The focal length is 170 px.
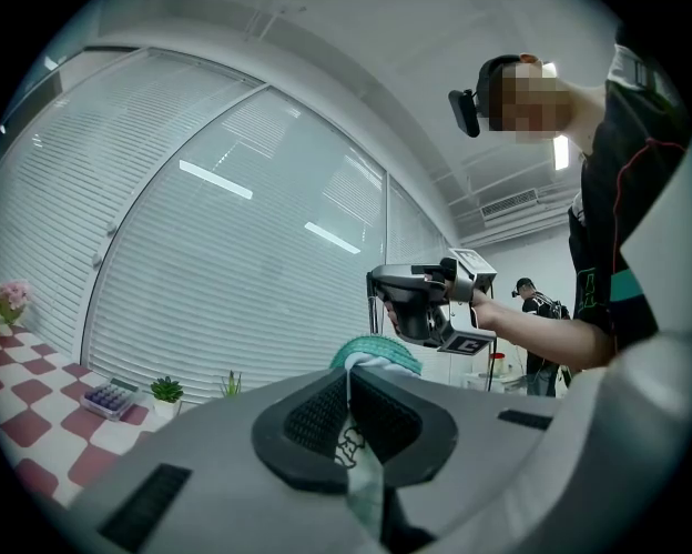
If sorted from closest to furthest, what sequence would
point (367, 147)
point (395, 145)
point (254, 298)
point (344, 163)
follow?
point (254, 298), point (344, 163), point (367, 147), point (395, 145)

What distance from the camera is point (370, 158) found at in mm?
1133

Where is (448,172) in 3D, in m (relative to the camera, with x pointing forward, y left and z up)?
(1.941, -1.441, 1.483)

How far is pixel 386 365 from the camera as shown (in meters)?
0.101

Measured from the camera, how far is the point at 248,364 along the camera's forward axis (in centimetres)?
42.8

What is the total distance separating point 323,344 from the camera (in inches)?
23.67

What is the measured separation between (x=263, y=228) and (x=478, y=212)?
122.34 inches

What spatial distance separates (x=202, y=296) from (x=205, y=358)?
0.570 feet

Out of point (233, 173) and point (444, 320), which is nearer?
point (444, 320)

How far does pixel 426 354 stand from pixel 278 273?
1105 millimetres

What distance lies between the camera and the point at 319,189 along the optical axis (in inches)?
29.44

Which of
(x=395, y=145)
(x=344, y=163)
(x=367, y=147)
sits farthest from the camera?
(x=395, y=145)

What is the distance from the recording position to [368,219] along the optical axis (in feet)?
3.066

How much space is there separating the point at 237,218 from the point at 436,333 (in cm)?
63.3

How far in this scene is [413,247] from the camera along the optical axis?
1.230 m

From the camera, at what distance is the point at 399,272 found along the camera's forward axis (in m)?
0.232

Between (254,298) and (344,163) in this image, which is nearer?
(254,298)

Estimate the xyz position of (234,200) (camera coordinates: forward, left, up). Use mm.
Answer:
(493, 386, 270)

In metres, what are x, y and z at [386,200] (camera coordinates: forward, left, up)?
(1.119, -0.287, 0.546)

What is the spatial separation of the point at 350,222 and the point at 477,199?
8.449ft

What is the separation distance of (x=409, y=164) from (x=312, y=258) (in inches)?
69.99

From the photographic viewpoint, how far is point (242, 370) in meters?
0.411

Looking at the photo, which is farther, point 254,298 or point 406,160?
point 406,160
